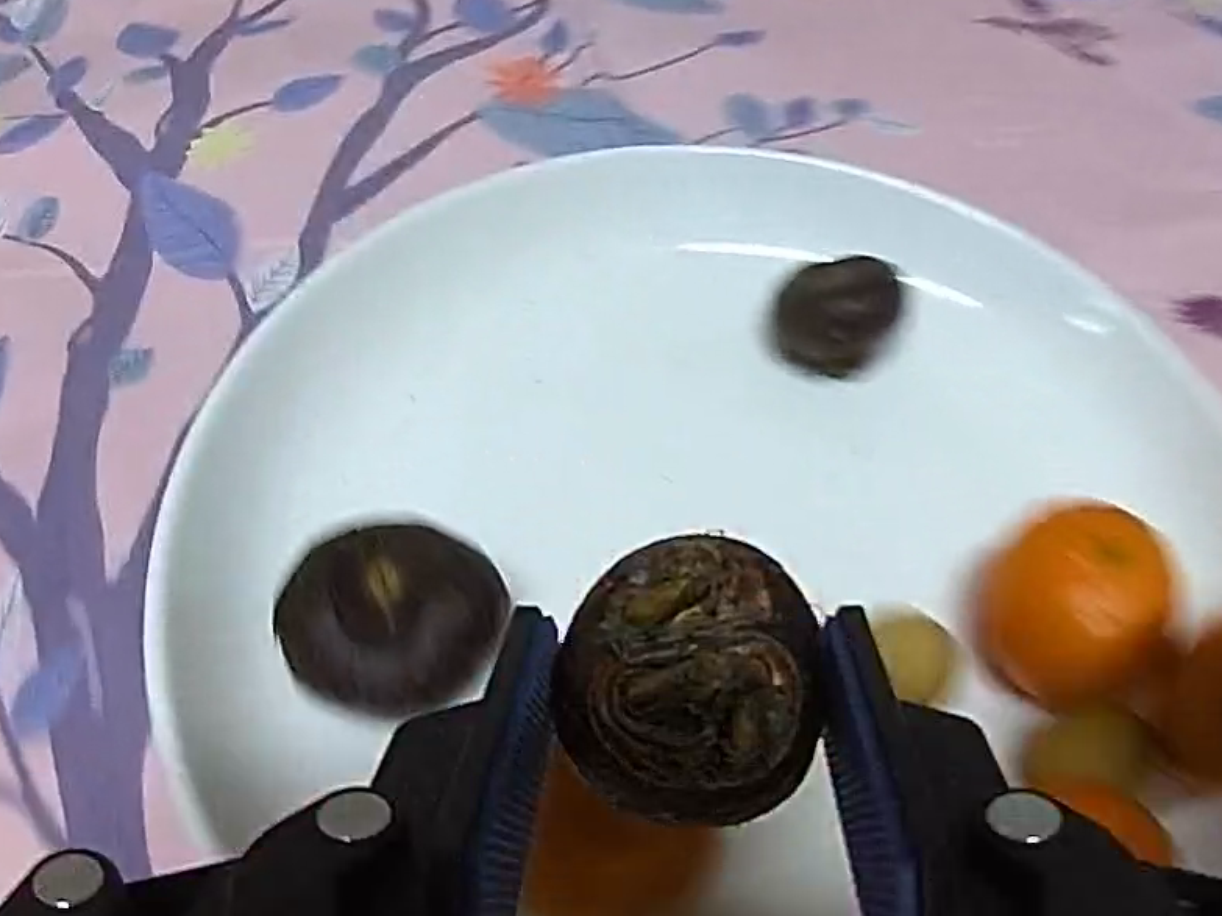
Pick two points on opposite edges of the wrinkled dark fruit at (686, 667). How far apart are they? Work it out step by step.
Real size ≈ 3.5 cm
Endpoints: (686, 537), (686, 823)
Size in pixels = 823 - 537 = 286 px
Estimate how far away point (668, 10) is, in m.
0.376
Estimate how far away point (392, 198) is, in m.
0.281
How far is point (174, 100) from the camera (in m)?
0.300
